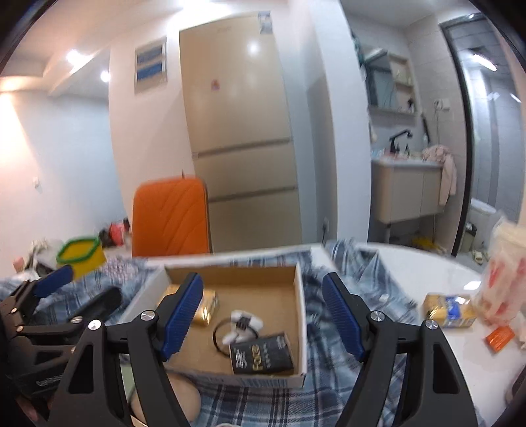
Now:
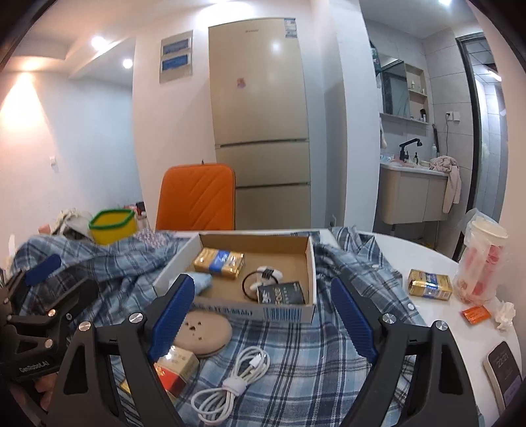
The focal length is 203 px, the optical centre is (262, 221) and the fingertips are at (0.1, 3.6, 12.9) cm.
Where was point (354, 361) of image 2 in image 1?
out of view
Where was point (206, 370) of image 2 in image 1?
out of view
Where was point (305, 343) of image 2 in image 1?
[295, 414]
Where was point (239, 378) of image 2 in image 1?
out of view
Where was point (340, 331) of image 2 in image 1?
[340, 397]
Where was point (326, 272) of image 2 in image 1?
[321, 311]
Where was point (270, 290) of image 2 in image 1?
[246, 348]
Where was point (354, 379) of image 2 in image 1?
out of view
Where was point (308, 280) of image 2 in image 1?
[297, 329]
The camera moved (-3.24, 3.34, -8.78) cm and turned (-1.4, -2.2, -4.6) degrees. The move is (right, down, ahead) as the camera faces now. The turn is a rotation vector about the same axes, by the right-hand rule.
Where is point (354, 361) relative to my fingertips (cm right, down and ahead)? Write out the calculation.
Same point in image 1: out of view, so can't triangulate
Estimated depth ~ 17.1 cm
Right of the camera ~ 10.5 cm
Down from the camera ~ 16.0 cm
Offset = (right, down, depth) - fingertips = (10.5, 16.0, 17.1) - (0.1, 3.6, 12.9) = (10.4, 12.4, 4.2) cm
Would the fingertips close on that exact spot? no
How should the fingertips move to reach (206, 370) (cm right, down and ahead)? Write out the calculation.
Same point in image 1: out of view, so can't triangulate
Estimated depth ~ 17.3 cm
Right of the camera ~ -6.2 cm
Down from the camera ~ 16.5 cm
Offset = (right, down, depth) - fingertips = (-6.2, 16.5, 17.3) - (0.1, 3.6, 12.9) = (-6.3, 12.9, 4.4) cm
Would the fingertips close on that exact spot? no
